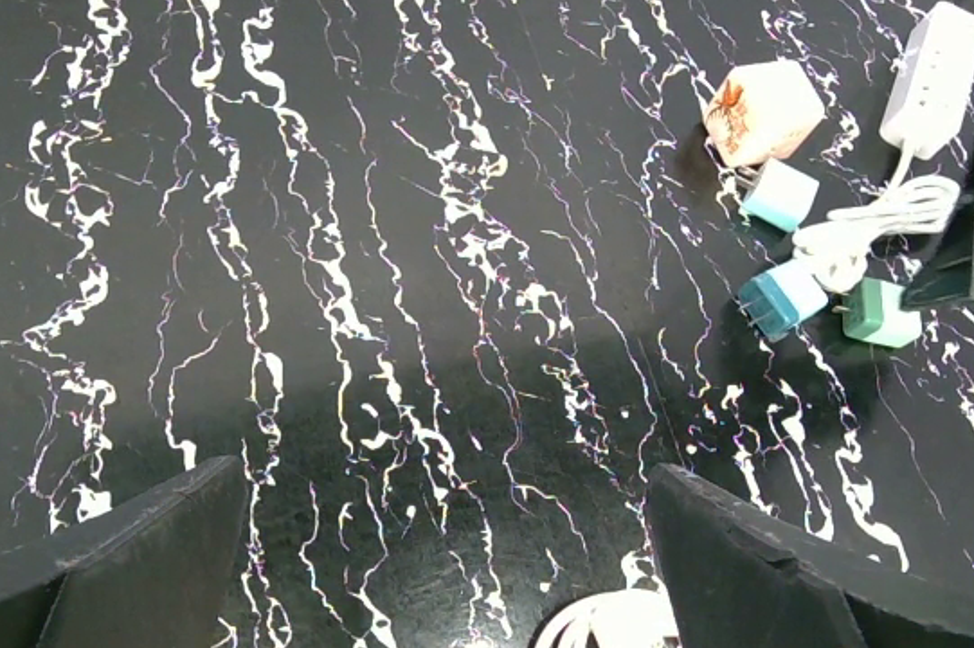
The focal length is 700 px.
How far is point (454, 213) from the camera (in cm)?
49.9
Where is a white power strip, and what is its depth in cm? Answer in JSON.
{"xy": [944, 51], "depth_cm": 59.9}
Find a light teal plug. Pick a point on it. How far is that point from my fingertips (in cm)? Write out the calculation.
Where the fingertips would meet: at (447, 486), depth ≈ 14.9 cm
Light teal plug: at (875, 317), depth ≈ 49.0 cm
Forward = object depth − fingertip depth = 49.0 − 14.9 = 34.1 cm
Right of the fingertips ≈ 29.7 cm
Down from the fingertips ≈ -7.4 cm
Total distance = √(forward² + right² + down²) = √(34.1² + 29.7² + (-7.4)²) = 45.8 cm
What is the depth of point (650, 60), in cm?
58.4
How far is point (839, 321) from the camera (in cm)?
51.6
